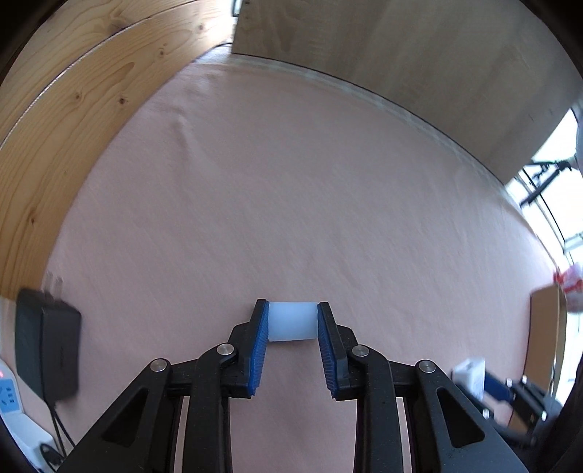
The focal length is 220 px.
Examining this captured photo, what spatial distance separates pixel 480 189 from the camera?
0.760 ft

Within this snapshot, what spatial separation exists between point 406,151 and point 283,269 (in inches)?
7.25

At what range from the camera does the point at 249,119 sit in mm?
167

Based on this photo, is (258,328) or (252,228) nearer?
(258,328)

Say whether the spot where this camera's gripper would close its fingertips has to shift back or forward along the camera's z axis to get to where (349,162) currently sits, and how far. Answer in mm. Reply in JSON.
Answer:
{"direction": "forward", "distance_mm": 43}

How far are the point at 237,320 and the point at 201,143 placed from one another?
132 millimetres

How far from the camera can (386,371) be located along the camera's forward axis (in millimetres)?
61

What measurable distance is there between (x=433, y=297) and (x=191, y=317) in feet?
0.58

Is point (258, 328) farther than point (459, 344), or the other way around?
point (459, 344)

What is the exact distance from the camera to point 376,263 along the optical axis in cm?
15.0

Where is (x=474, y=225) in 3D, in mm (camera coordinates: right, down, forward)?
(216, -26, 199)

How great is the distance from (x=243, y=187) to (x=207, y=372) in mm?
118

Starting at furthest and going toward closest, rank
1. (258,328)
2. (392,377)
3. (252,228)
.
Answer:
(252,228), (258,328), (392,377)

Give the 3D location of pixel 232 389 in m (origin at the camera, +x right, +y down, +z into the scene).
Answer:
(-0.019, 0.047, 0.061)

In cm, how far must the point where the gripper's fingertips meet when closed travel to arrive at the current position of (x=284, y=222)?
5.3

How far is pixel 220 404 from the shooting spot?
4.9 cm

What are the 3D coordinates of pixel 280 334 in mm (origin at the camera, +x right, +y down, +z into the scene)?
(-6, 46, 112)

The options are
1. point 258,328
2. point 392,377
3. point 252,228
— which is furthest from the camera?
point 252,228

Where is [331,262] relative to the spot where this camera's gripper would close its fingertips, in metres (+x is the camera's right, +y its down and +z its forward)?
(0.026, -0.025, 0.012)

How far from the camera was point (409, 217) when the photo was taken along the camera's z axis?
17.1 centimetres

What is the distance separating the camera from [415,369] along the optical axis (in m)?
0.06

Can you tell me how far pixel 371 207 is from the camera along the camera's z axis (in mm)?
164

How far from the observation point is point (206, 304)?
12.0 cm

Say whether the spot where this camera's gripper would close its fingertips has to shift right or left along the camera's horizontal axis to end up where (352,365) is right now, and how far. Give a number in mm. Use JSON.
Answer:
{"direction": "right", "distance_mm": 22}

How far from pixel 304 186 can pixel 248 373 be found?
0.414 feet

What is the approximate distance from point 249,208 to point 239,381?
10.6 cm
